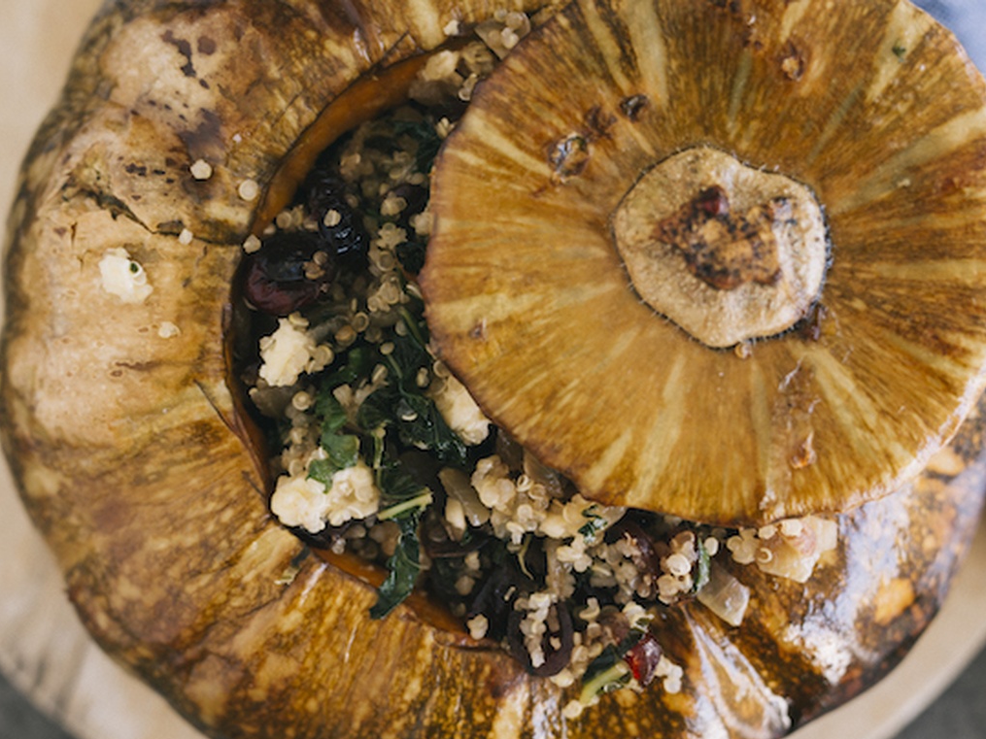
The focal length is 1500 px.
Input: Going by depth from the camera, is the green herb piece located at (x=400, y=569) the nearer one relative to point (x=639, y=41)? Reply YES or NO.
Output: NO
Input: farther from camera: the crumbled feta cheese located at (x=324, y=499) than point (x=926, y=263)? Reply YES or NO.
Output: YES
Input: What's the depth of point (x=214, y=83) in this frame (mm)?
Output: Roughly 269 millimeters.
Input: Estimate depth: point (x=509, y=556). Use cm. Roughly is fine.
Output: Depth: 28 centimeters.
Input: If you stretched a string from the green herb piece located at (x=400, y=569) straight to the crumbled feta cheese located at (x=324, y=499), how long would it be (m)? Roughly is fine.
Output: approx 0.02 meters
